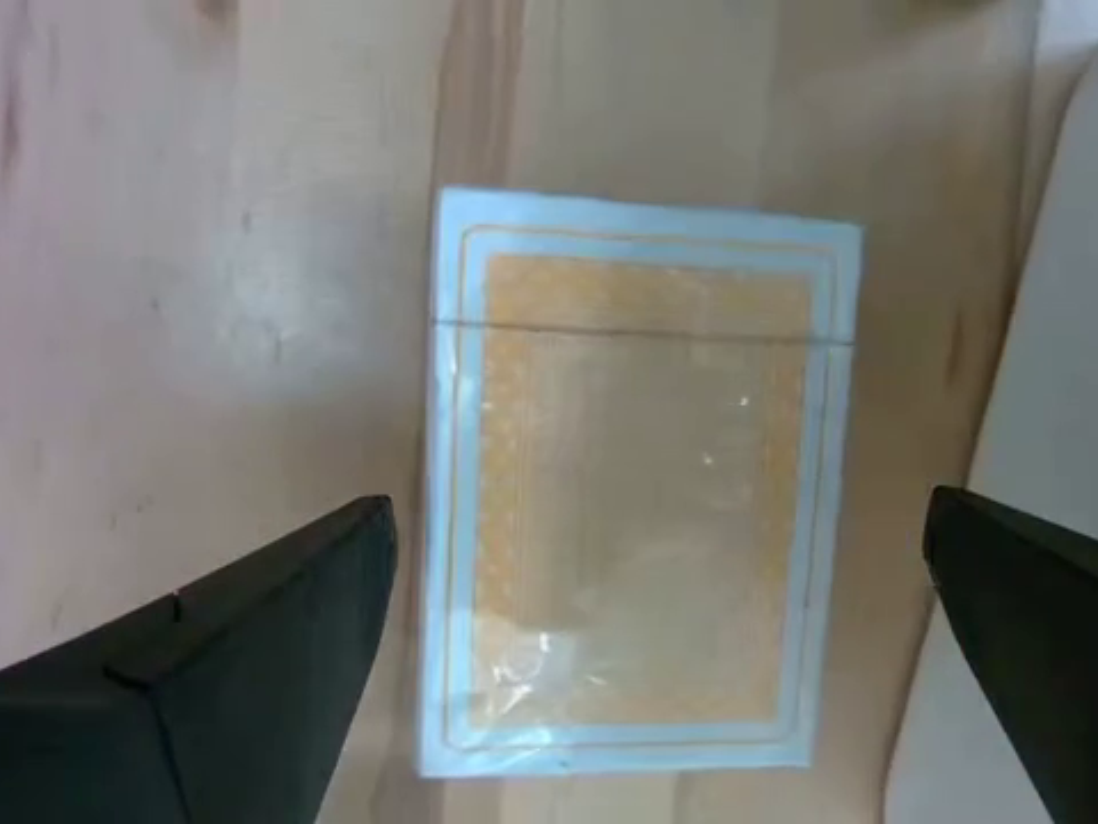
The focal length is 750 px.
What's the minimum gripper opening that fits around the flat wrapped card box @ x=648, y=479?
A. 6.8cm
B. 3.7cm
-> A
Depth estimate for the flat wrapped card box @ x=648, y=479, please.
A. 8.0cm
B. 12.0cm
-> B
